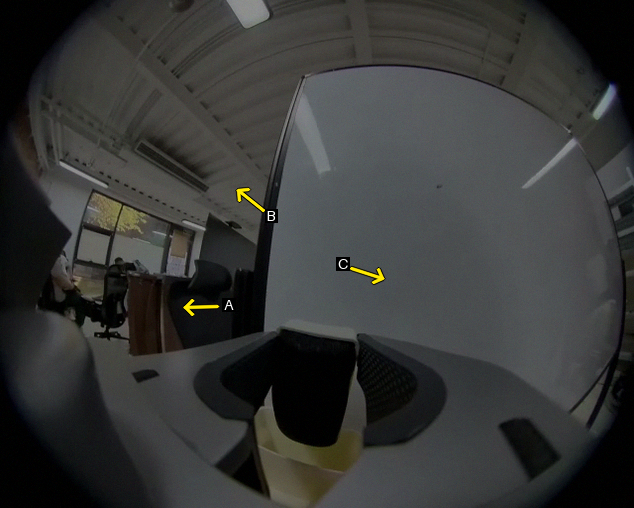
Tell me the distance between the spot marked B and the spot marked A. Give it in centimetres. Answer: Taking depth into account, the spot marked B and the spot marked A are 298.6 cm apart.
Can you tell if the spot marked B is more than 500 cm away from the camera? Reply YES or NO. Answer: NO
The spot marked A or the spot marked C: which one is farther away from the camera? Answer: Seen from the camera, of the spot marked A and the spot marked C the further one is the spot marked A.
